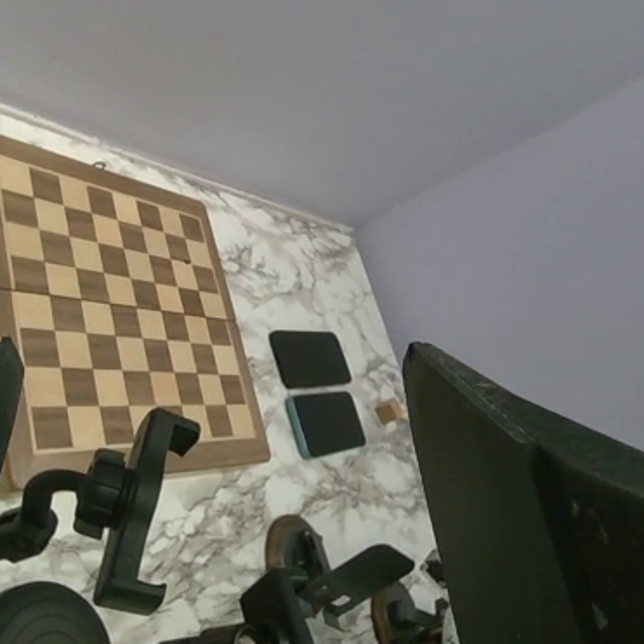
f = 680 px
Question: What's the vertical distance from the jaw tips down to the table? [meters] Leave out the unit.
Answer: 0.326

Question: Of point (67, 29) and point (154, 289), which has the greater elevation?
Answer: point (67, 29)

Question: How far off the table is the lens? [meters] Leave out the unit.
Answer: 0.417

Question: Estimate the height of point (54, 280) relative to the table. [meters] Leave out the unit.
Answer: 0.025

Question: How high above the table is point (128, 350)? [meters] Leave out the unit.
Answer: 0.024

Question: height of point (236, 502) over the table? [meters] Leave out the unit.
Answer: 0.000

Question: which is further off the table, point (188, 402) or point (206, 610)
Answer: point (188, 402)

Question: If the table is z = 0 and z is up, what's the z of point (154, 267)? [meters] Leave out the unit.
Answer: 0.024

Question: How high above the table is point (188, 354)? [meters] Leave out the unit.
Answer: 0.024

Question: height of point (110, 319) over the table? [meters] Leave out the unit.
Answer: 0.025

